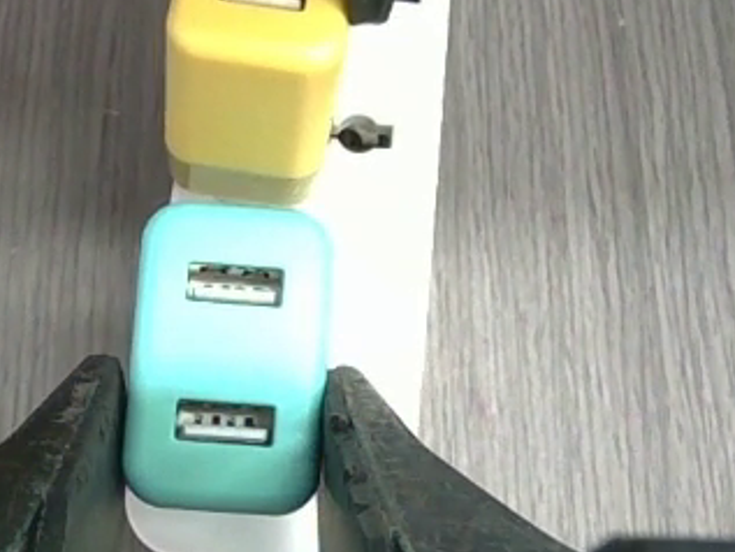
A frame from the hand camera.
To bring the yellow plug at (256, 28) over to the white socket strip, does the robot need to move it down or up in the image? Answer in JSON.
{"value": "down"}

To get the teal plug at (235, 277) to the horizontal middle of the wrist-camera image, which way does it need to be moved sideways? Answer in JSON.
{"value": "right"}

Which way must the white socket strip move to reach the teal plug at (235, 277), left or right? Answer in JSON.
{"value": "left"}

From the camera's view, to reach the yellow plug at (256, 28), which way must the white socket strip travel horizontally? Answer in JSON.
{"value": "left"}

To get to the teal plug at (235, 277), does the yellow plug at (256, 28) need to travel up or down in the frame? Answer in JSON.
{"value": "down"}

